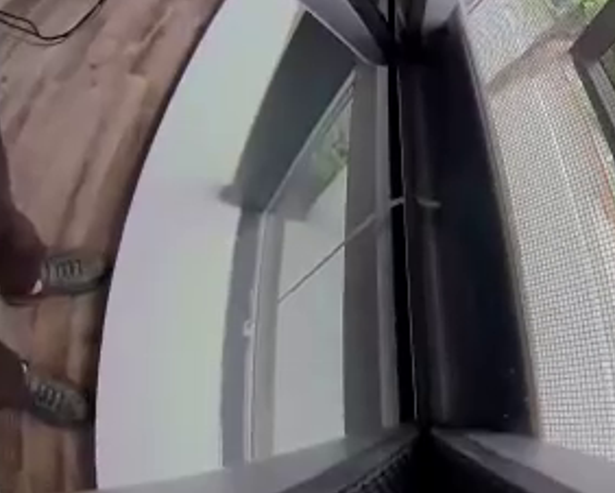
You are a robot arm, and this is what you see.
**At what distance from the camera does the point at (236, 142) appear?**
Approximately 1088 mm.

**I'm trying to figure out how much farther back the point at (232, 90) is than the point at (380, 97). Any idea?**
The point at (232, 90) sits 1000 mm further back.

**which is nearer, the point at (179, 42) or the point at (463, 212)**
The point at (463, 212) is nearer.

